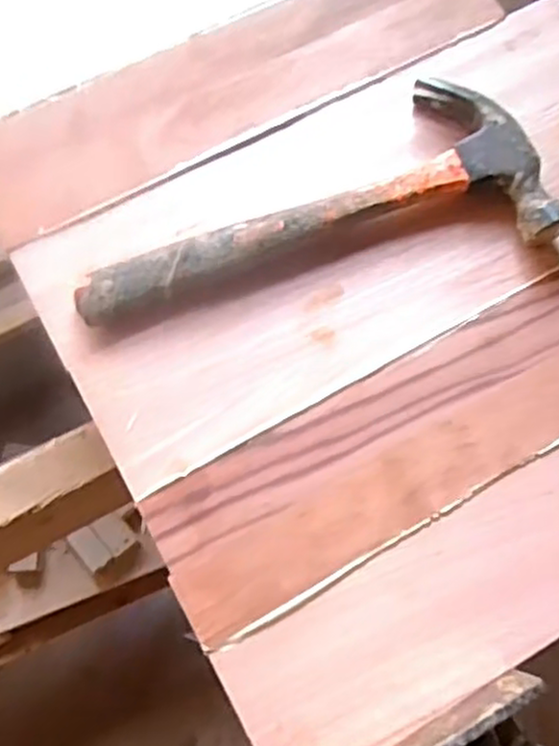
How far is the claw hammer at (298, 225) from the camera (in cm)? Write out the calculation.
Opposite edges: (74, 297), (558, 206)
True size across the line of sight ≈ 31.1 cm
Size in the image = √((558 − 74)² + (297 − 206)²) = 492 px
Focal length ≈ 740 px
Distance from the camera = focal length × true size / size in the image = 740 × 31.1 / 492 = 46.8 cm
